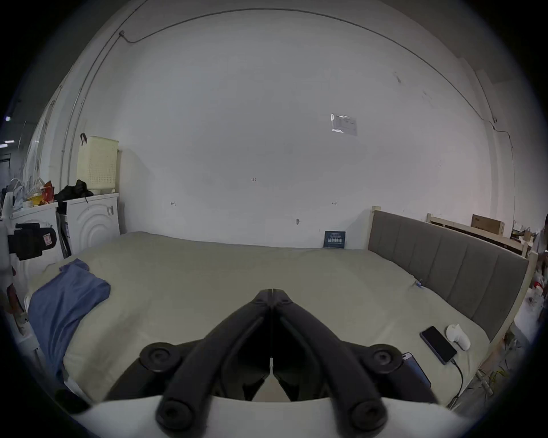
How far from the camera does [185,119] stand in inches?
40.12

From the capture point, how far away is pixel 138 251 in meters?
0.751

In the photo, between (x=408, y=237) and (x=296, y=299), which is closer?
(x=296, y=299)

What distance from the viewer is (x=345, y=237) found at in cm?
121.0

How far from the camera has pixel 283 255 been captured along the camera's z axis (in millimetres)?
973

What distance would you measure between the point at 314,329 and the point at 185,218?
4.265ft

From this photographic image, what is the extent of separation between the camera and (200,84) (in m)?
0.965

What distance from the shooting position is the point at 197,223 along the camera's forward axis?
1158mm

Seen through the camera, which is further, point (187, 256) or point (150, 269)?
point (187, 256)

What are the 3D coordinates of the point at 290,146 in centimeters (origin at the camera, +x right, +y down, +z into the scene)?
(12.1, -52.6, 109.0)

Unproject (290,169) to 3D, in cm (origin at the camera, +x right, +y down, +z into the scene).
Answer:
(11.7, -35.4, 111.8)

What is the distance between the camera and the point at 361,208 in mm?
1178

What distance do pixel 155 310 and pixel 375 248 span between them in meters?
1.279

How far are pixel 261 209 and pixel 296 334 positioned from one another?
3.629 feet

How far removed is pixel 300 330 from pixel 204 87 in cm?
158.0

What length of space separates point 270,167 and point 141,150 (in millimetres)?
1184

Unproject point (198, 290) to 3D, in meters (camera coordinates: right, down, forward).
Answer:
(-0.290, 0.272, 0.540)

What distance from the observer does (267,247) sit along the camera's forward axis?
111.5 cm

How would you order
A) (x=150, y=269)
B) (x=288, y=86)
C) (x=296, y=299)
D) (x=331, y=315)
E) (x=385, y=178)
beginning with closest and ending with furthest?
(x=331, y=315)
(x=296, y=299)
(x=150, y=269)
(x=288, y=86)
(x=385, y=178)

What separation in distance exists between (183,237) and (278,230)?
760 millimetres

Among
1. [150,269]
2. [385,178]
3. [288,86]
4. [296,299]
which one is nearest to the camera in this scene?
[296,299]

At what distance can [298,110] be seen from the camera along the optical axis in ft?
3.422
